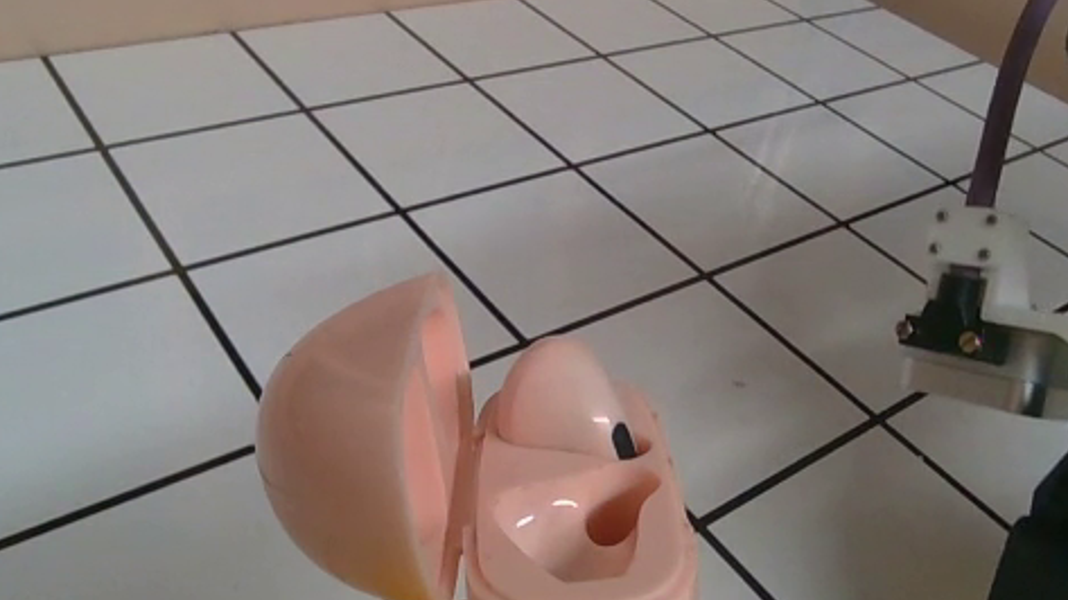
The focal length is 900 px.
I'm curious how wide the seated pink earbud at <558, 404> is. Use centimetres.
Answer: 1.3 centimetres.
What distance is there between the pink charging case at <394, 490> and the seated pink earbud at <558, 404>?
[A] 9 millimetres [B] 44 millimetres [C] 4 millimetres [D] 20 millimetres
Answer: D
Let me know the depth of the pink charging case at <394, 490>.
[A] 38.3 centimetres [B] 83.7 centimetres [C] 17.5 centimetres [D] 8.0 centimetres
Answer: D
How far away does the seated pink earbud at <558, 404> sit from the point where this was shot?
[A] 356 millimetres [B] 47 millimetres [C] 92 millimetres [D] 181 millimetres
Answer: C
